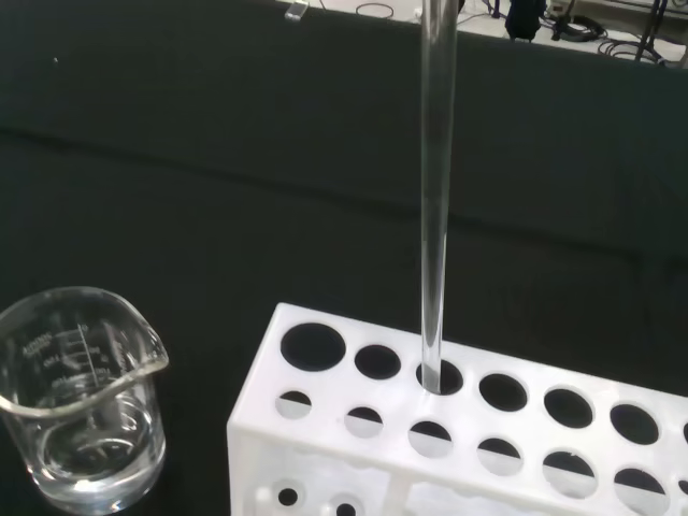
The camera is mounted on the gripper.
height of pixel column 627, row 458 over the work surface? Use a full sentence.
Measured up from the work surface, pixel column 627, row 458 is at 0.088 m.
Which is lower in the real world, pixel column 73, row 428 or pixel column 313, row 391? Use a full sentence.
Of pixel column 73, row 428 and pixel column 313, row 391, pixel column 73, row 428 is lower.
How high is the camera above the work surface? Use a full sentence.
The camera is 0.326 m above the work surface.
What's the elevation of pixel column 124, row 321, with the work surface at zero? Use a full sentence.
Measured up from the work surface, pixel column 124, row 321 is at 0.089 m.
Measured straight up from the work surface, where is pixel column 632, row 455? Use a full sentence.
Relative to the work surface, the height of pixel column 632, row 455 is 0.088 m.
